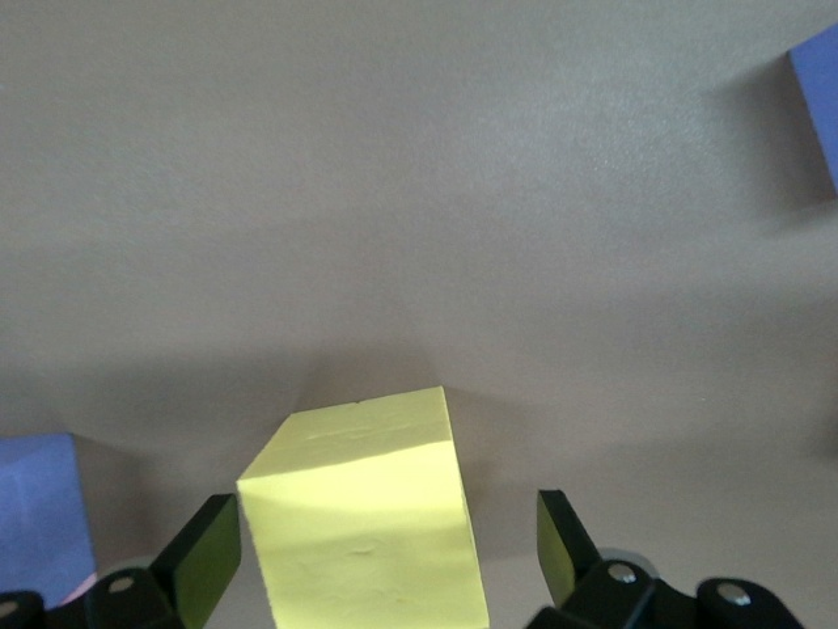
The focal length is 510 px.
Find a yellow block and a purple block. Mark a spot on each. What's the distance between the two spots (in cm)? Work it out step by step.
Yellow block: at (356, 511), depth ≈ 14.0 cm
Purple block: at (45, 533), depth ≈ 18.6 cm
Offset across the image ≈ 12.4 cm
Depth offset = 18.6 − 14.0 = 4.6 cm
Straight-line distance = √(offset across the image² + depth offset²) = √(12.4² + 4.6²) = 13.2 cm
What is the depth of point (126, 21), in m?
0.185
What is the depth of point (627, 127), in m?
0.189
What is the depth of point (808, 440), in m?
0.203
